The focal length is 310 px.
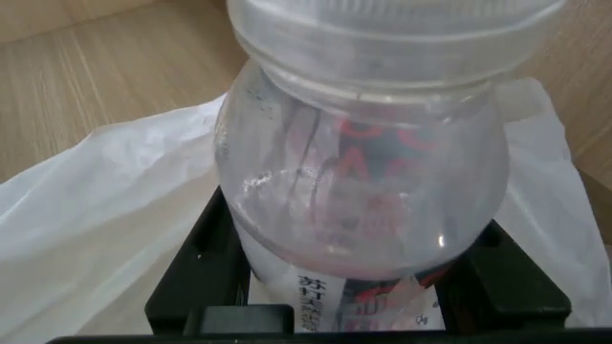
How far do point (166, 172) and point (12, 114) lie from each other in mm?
228

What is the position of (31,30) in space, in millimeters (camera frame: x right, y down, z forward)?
(-337, -173, 379)

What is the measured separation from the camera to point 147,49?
0.363 metres

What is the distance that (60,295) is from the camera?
177mm

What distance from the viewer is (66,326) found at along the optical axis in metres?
0.174

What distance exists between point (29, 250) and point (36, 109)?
200mm

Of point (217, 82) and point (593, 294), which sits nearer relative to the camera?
point (593, 294)

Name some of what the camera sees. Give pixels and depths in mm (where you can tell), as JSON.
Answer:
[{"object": "white bag", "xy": [105, 238], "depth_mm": 190}, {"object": "bottle", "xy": [363, 182]}]

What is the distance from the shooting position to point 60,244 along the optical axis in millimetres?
177

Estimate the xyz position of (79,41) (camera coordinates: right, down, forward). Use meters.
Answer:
(-0.270, -0.155, 0.369)

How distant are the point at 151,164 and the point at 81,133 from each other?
156 mm

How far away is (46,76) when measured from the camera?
328 mm

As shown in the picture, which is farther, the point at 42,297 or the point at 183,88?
the point at 183,88

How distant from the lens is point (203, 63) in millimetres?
351

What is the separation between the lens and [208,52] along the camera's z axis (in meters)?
0.364

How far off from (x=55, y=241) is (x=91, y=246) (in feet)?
0.058

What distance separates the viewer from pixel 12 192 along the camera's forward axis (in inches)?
6.23
